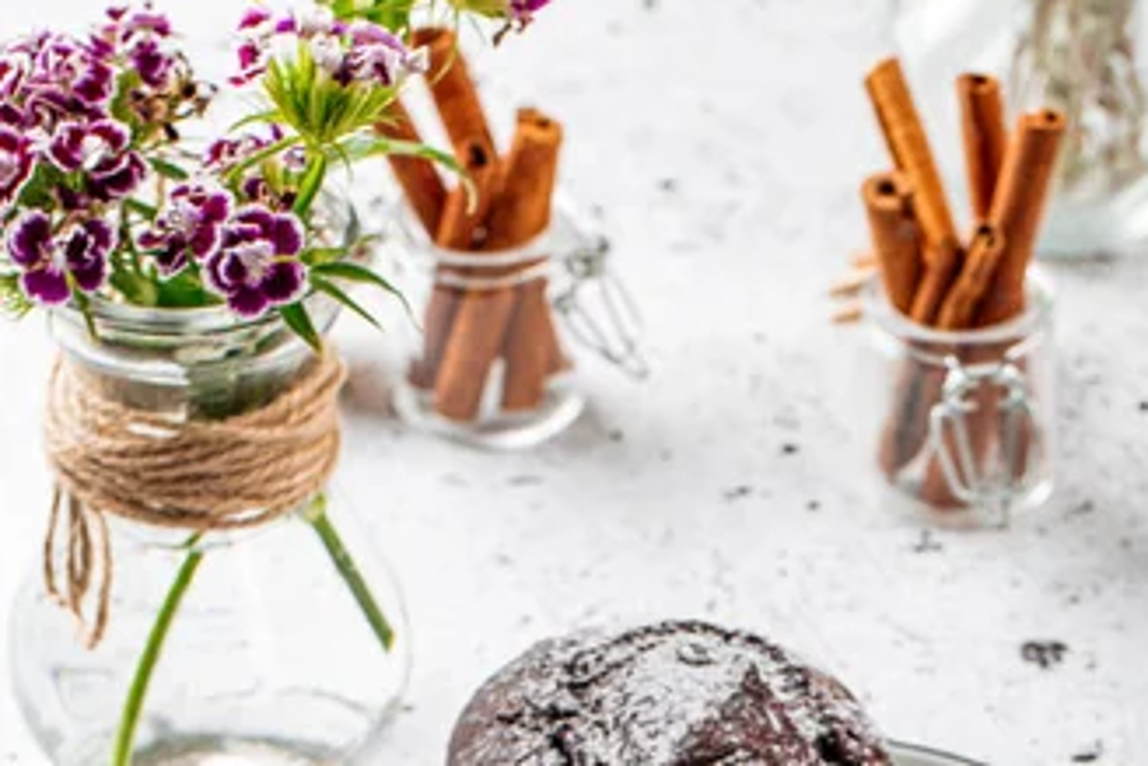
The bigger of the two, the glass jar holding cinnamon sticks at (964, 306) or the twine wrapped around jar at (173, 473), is the glass jar holding cinnamon sticks.
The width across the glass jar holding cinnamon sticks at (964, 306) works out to 0.04 m.
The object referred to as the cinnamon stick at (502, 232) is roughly 0.08 m long.
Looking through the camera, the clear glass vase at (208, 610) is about 0.90 m away.
